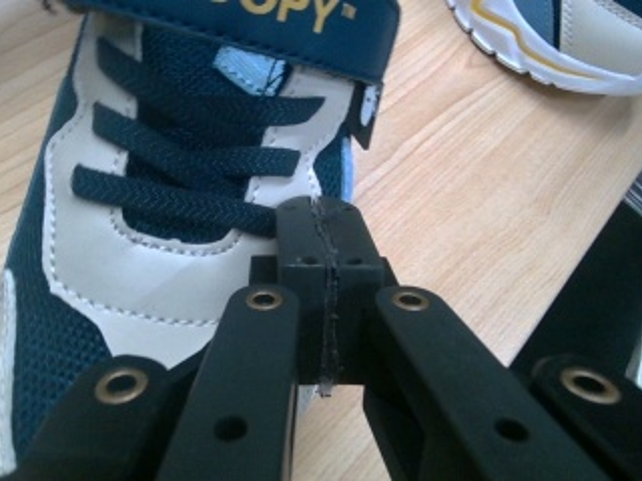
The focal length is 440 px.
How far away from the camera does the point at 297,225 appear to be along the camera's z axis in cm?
9.7

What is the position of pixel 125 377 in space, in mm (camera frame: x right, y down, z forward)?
(-28, 20, 60)

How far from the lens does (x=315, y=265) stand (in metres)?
0.083

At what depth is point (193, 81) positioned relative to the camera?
111mm

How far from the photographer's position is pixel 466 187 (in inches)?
7.76

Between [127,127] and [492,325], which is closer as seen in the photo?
[127,127]

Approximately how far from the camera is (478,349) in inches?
2.59

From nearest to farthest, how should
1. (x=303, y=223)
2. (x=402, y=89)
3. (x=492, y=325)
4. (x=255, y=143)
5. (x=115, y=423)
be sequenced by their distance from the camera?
(x=115, y=423) → (x=303, y=223) → (x=255, y=143) → (x=492, y=325) → (x=402, y=89)

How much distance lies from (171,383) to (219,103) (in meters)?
0.078

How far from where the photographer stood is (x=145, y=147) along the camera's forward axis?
109 millimetres

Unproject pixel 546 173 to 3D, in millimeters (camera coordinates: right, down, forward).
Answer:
(107, -32, 217)

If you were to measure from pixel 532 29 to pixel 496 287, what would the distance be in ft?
0.442

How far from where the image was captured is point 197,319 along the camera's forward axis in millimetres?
94

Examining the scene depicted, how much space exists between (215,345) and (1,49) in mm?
168

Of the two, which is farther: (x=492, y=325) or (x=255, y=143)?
(x=492, y=325)

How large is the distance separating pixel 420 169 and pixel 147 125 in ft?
0.398

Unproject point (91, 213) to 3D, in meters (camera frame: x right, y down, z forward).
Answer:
(-0.053, -0.006, 0.096)

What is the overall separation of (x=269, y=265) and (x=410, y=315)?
3.2cm

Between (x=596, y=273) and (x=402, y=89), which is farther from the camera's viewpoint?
(x=596, y=273)

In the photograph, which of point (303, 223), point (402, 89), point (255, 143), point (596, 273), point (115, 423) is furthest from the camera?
point (596, 273)

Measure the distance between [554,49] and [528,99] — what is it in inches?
1.01

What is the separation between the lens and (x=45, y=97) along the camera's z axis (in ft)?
0.500

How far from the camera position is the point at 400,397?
0.073 meters
